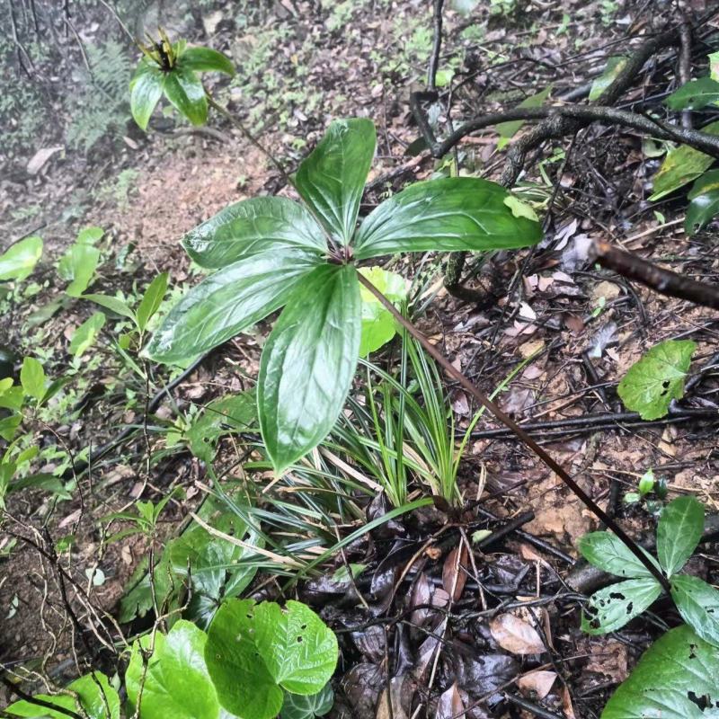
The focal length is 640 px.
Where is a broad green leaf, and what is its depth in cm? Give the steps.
Position in the image: (309, 363)
Edges: (277, 471), (338, 266)
Apparent size = sqrt((338 - 277)**2 + (471 - 266)**2) = 214 px
Physical size ~ 13.2 cm
Distance = focal length * physical size / apparent size = 640 * 13.2 / 214 = 39.5 cm
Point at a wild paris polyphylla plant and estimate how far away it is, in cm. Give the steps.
Position in the image: (316, 271)
Edges: (158, 361), (478, 178)
Apparent size = sqrt((478 - 158)**2 + (361 - 178)**2) = 369 px
Physical size ~ 25.0 cm
Distance = focal length * physical size / apparent size = 640 * 25.0 / 369 = 43.4 cm
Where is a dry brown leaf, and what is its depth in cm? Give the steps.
Position in the image: (516, 635)
Edges: (491, 621), (544, 651)
Apparent size = sqrt((544 - 491)**2 + (651 - 621)**2) = 61 px
Physical size ~ 5.0 cm
Distance = focal length * physical size / apparent size = 640 * 5.0 / 61 = 52.5 cm
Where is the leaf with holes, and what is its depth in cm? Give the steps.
Position in the image: (679, 532)
Edges: (667, 575), (689, 496)
Apparent size = sqrt((689 - 667)**2 + (575 - 496)**2) = 82 px
Physical size ~ 5.9 cm
Distance = focal length * physical size / apparent size = 640 * 5.9 / 82 = 46.0 cm
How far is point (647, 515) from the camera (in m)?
0.551
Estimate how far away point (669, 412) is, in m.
0.591
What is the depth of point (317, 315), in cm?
40.8
